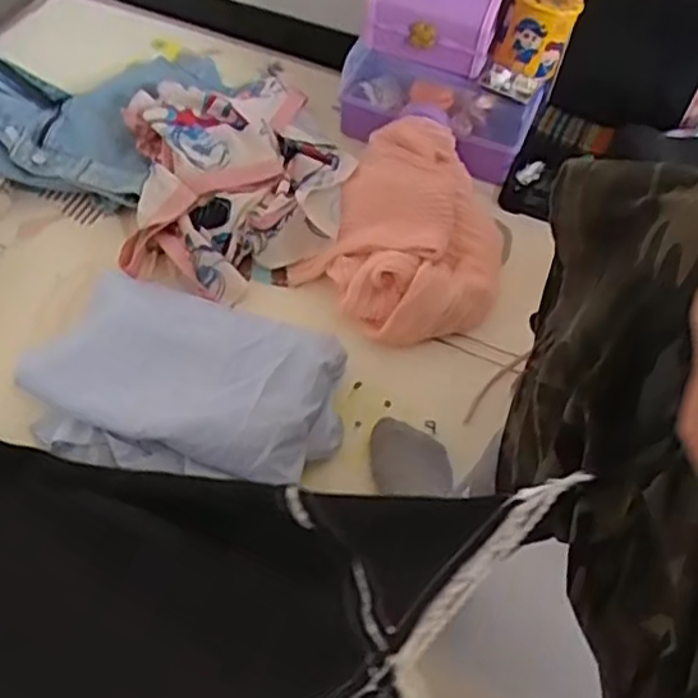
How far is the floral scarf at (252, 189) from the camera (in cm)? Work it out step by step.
Edges: (142, 155), (352, 156)
Real size: about 28.0 cm
Apparent size = sqrt((352 - 142)^2 + (156 - 155)^2) = 210 px
Focal length: about 740 px
Distance from the camera = focal length * real size / apparent size = 740 * 28.0 / 210 = 98.7 cm
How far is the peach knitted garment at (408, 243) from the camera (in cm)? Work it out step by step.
Edges: (449, 127), (340, 306)
Real size: about 26.1 cm
Apparent size = sqrt((449 - 340)^2 + (306 - 127)^2) = 210 px
Distance from the camera = focal length * real size / apparent size = 740 * 26.1 / 210 = 92.0 cm
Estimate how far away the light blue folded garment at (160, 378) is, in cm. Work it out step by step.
Edges: (24, 356), (337, 448)
Real size: about 33.3 cm
Apparent size = sqrt((337 - 24)^2 + (448 - 356)^2) = 326 px
Distance from the camera = focal length * real size / apparent size = 740 * 33.3 / 326 = 75.6 cm
